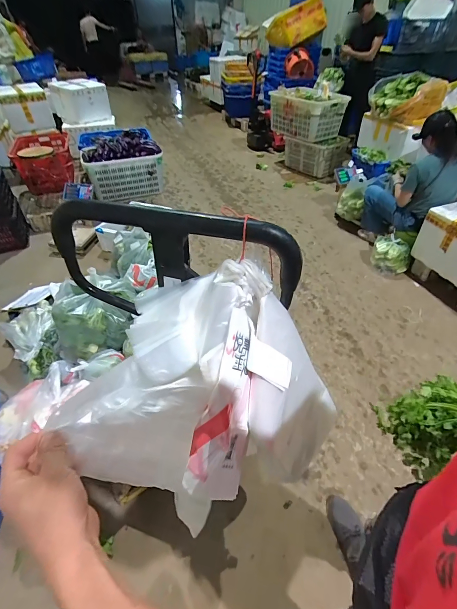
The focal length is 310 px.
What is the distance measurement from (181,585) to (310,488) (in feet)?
1.849

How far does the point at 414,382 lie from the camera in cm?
154.5

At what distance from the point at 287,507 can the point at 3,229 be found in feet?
8.674

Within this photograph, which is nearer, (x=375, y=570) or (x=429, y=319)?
(x=375, y=570)

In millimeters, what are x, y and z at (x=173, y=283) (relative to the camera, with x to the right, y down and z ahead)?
(-90, -34, 515)

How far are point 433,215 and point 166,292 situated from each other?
202.5 centimetres

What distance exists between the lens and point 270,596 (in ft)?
3.363

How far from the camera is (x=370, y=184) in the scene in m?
2.507

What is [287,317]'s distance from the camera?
51.8 centimetres

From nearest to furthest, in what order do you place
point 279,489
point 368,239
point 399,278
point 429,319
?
1. point 279,489
2. point 429,319
3. point 399,278
4. point 368,239

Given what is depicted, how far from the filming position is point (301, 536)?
114.8cm

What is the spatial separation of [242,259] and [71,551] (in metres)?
0.376

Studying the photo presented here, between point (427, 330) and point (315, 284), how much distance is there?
719 millimetres

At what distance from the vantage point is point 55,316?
123.9 cm

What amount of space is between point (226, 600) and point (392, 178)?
2.526 m

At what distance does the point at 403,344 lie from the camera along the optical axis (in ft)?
5.850

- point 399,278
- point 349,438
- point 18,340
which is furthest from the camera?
point 399,278

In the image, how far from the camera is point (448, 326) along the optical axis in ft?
6.028

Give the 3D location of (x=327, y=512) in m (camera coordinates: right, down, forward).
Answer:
(0.373, 0.785, 1.179)

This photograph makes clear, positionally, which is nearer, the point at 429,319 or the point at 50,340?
the point at 50,340

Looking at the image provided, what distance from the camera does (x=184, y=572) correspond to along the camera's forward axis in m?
1.053

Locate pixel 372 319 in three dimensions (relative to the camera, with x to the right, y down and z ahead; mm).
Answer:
(888, 90, 1928)

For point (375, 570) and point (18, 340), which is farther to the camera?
point (18, 340)
